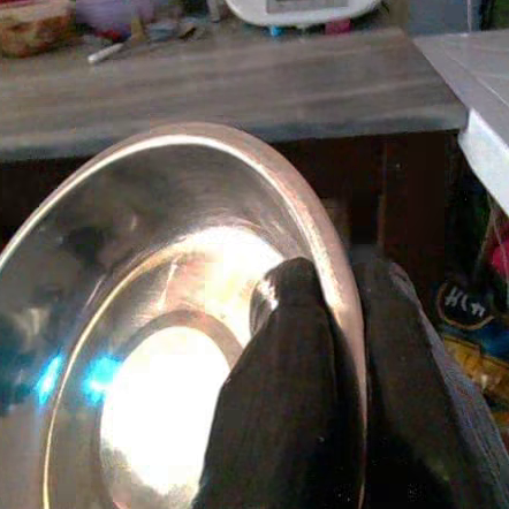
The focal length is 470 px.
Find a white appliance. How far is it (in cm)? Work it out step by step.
Position in the image: (265, 6)
Edge pixels: (229, 6), (374, 6)
Size in the image = 374 - 229 = 145 px
Real size ≈ 22.2 cm
Depth = focal length · real size / size in the image = 470 · 22.2 / 145 = 72.0 cm
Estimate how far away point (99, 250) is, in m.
0.166
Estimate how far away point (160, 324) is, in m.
0.160
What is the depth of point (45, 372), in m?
0.168
